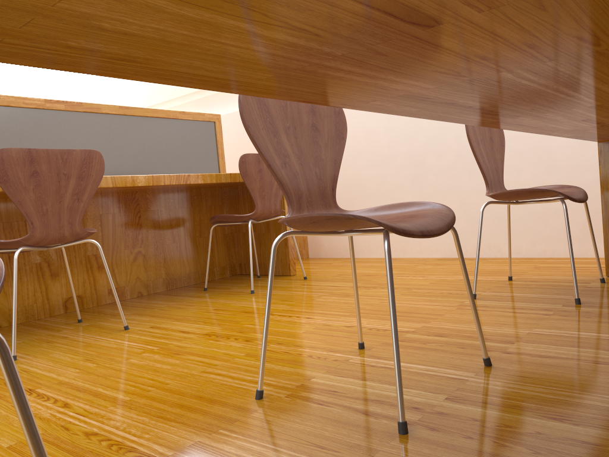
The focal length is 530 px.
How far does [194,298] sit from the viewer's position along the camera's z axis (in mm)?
2594

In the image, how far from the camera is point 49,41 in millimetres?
387

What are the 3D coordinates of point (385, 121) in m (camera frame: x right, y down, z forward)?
(0.53, -0.70, 3.44)

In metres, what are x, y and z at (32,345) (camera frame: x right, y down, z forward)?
(-0.98, 0.42, 1.89)

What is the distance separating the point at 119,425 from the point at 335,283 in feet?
5.46

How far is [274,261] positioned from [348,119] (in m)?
2.61

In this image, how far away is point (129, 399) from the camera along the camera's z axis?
4.06 ft

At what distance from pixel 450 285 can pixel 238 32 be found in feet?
6.78

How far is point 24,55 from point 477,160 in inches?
71.7

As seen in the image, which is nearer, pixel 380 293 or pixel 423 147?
pixel 380 293

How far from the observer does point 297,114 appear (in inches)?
51.1

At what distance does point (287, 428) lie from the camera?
1.00 metres

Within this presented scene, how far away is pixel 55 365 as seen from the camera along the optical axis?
5.23 ft

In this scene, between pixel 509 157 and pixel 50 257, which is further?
pixel 509 157

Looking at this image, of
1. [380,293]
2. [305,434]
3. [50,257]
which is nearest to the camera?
[305,434]

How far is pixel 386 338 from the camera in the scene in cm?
156

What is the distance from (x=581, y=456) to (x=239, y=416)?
620mm

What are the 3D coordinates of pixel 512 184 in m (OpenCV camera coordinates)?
(1.17, -0.25, 2.96)

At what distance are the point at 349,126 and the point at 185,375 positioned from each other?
101 inches

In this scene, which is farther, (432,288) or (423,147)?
(423,147)

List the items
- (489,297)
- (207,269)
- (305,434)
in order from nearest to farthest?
1. (305,434)
2. (489,297)
3. (207,269)

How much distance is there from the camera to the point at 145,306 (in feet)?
8.15

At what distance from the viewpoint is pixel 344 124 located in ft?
4.65
